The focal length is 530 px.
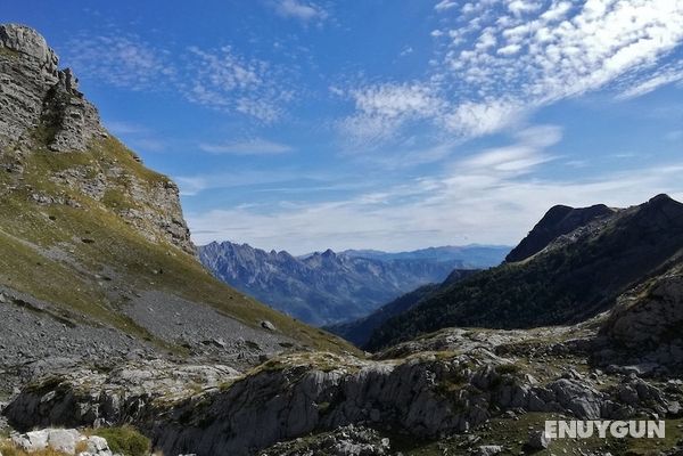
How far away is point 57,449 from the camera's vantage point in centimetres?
1820

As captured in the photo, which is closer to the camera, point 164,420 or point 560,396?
point 560,396

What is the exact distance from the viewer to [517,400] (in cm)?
2997

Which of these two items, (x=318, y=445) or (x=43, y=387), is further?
(x=43, y=387)

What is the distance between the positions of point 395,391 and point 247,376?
41.8 ft

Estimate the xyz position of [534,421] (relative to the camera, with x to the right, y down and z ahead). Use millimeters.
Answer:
(10322, 10322, 28125)

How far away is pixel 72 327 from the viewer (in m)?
72.3

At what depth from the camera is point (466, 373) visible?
32.8 meters

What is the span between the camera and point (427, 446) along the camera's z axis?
94.9 feet

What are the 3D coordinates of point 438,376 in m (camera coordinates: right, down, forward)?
(6.15, 9.39, 33.22)

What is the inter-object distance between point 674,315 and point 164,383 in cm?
4191

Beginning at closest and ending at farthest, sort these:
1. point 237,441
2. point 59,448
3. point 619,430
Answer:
1. point 59,448
2. point 619,430
3. point 237,441

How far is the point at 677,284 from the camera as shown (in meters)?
36.1

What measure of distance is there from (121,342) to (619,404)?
66.3 meters

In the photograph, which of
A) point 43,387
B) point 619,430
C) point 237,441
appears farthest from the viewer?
point 43,387

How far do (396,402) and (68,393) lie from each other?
3107 cm

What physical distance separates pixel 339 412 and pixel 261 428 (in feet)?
19.0

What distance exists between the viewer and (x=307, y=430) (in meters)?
33.8

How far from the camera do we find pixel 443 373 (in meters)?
33.3

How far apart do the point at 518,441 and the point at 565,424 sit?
287 cm

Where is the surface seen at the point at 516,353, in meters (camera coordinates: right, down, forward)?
(12.97, 9.34, 39.03)

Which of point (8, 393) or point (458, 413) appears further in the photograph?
point (8, 393)

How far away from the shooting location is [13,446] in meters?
17.1
